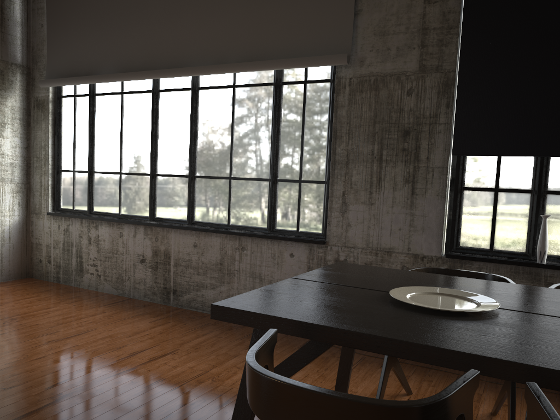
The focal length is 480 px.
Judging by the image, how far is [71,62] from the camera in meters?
6.49

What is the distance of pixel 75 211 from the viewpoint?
22.3 feet

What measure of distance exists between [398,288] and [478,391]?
1806 mm

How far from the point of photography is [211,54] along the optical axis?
5.43m

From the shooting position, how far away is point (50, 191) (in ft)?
22.7

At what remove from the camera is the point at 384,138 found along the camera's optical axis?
4626 millimetres

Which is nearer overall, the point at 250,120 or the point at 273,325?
the point at 273,325

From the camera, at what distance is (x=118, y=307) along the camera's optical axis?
577 cm

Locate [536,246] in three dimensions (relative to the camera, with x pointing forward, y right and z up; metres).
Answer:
(4.14, 2.19, -0.18)

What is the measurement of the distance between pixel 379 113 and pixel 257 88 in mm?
1465

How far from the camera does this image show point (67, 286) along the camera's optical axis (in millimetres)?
6746

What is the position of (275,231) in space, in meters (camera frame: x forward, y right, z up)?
(5.33, -0.05, -0.06)

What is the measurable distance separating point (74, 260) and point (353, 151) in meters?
4.24

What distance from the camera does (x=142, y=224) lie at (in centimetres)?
603

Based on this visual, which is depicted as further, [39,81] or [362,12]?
[39,81]

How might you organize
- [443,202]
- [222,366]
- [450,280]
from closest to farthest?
[450,280] → [222,366] → [443,202]

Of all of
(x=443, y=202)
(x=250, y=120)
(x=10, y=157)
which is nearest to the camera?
(x=443, y=202)

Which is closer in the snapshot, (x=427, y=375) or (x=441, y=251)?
(x=427, y=375)

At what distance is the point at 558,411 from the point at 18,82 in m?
7.36

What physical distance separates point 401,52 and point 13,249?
19.1ft

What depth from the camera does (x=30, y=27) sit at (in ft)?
22.5

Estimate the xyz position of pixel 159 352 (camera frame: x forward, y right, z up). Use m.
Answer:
(4.35, -1.08, -1.14)

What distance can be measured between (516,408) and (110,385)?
3.00 m
